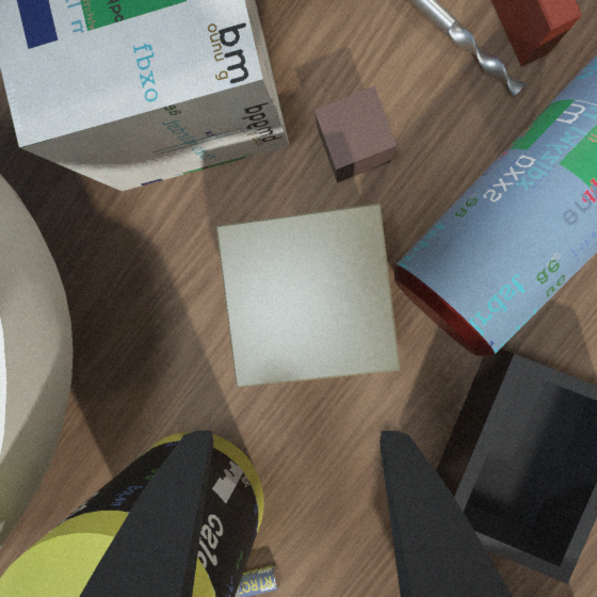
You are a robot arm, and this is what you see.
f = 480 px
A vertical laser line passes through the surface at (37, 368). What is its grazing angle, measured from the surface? about 6°
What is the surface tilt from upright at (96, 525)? about 0°
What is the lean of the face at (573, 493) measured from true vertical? about 0°
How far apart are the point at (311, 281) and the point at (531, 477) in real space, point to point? about 6 inches
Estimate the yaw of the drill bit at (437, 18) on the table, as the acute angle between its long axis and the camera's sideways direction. about 44°
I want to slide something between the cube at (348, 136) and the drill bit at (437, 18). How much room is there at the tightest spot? about 2 inches
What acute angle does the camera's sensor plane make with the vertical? about 84°
